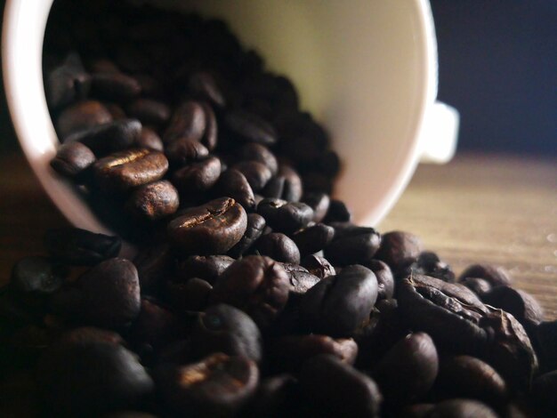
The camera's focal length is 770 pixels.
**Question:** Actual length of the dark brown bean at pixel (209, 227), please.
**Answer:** roughly 1.1 centimetres

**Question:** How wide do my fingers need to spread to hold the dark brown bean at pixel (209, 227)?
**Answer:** roughly 0.7 centimetres

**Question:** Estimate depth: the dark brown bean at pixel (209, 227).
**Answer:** roughly 10.3 centimetres

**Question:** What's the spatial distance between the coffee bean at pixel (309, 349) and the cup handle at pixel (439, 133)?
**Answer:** roughly 7.7 centimetres

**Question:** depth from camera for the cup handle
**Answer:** roughly 15.4 centimetres

